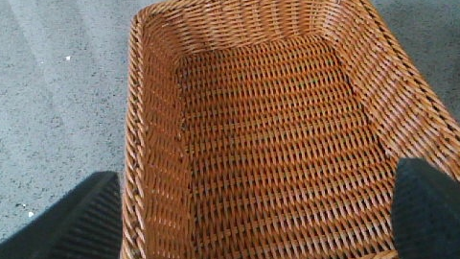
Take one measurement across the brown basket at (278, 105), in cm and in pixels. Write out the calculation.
True size ~ 24.0 cm
Edge pixels: (127, 174), (440, 102)
Size in the image = sqrt((440 - 127)**2 + (174 - 102)**2) = 321 px
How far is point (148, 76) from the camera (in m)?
0.427
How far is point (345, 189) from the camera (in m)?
0.374
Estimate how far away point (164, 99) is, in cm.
43.3
